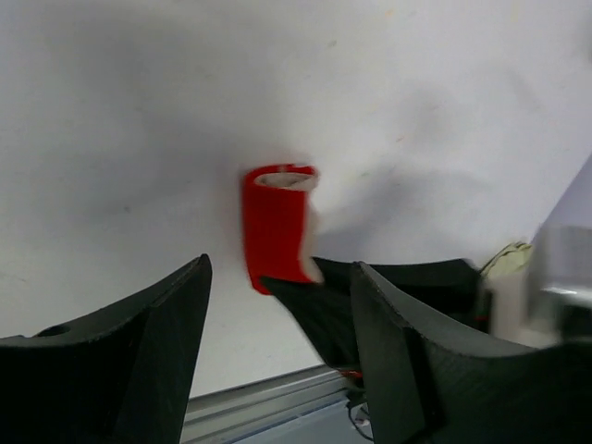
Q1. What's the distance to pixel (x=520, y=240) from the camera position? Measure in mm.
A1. Estimated at 602 mm.

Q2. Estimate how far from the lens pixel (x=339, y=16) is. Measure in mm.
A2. It's roughly 196 mm from the lens.

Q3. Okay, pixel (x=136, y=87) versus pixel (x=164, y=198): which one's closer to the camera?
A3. The closer one is pixel (x=136, y=87).

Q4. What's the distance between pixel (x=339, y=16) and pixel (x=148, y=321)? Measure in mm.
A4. The distance is about 185 mm.

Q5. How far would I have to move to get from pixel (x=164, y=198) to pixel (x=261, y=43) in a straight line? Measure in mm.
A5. It comes to 93 mm.

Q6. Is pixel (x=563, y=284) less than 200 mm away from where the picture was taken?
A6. yes

